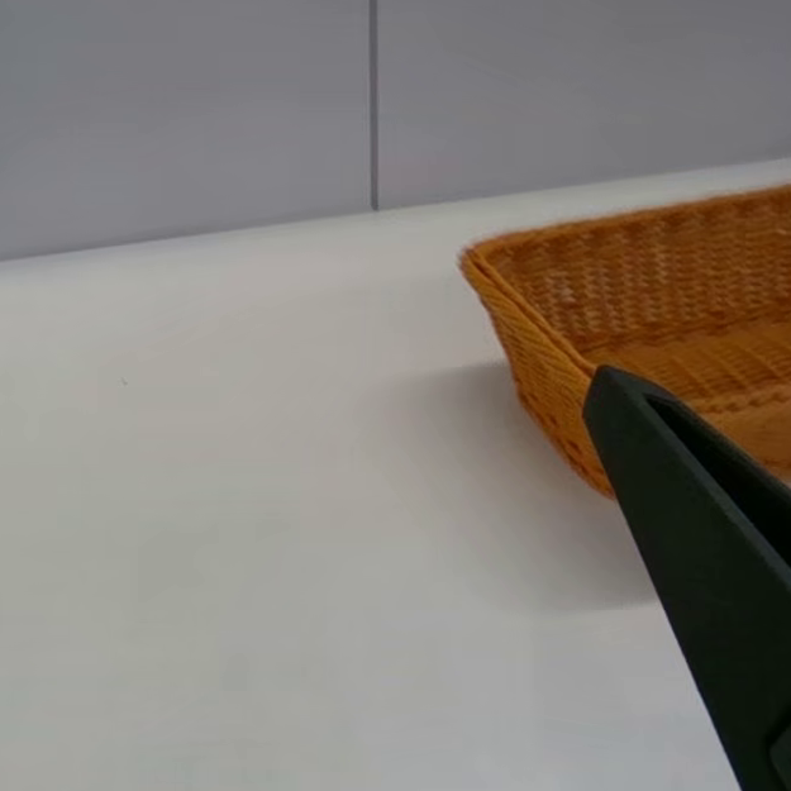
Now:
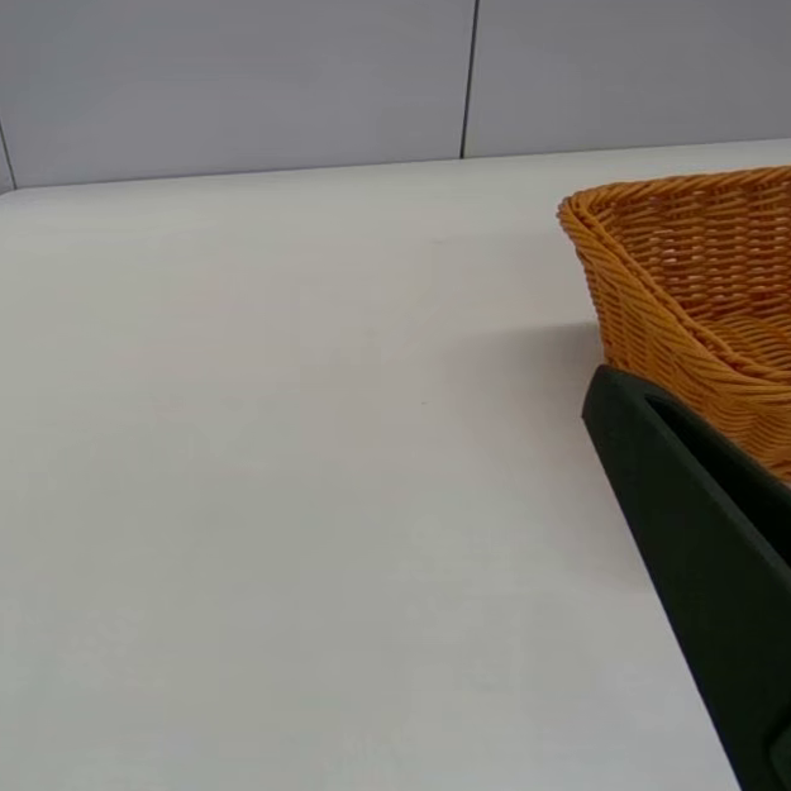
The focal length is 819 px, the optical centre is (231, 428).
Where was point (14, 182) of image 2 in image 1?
out of view
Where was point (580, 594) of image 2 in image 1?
[508, 624]
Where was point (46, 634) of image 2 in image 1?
[2, 713]
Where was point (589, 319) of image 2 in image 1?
[495, 359]
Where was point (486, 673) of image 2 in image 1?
[426, 710]
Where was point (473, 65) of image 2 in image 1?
[376, 124]
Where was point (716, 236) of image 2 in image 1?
[607, 274]
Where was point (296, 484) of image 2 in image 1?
[236, 541]
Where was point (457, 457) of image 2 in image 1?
[387, 502]
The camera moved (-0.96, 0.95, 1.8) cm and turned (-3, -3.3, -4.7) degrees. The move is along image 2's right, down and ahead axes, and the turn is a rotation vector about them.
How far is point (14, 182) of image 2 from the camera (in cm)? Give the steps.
In image 1: out of view, so can't triangulate
Depth ≈ 71.2 cm
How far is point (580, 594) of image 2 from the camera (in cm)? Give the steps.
In image 1: (508, 624)
Lens distortion: small
Corrected for the turn = (508, 624) rotated by (3, 3.3, 4.7) degrees = (542, 607)
Parallax in x = 542 - 580 = -38 px
Pixels from centre = 542 - 231 = 311 px
Depth = (focal length × move right - pixels from centre × move ahead) / parallax = (819 × (-0.96) - 311 × 1.8) / (-38) = (-786.24 - 559.8) / (-38) = -1346.04 / (-38) = 35.4 cm
